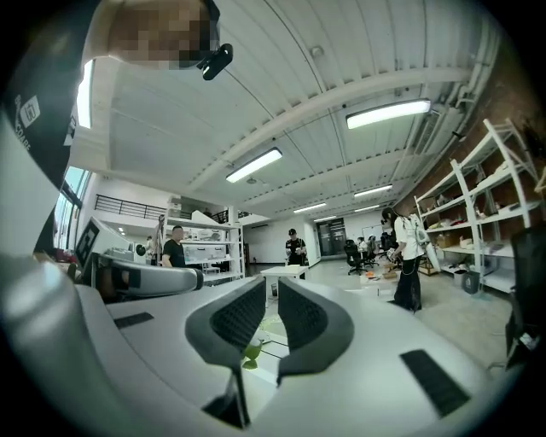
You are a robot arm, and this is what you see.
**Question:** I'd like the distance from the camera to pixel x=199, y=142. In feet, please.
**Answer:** 5.9

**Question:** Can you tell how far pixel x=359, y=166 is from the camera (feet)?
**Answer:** 8.6

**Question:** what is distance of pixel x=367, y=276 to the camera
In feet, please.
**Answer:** 6.4

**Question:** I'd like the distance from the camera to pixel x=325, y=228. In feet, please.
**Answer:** 18.2

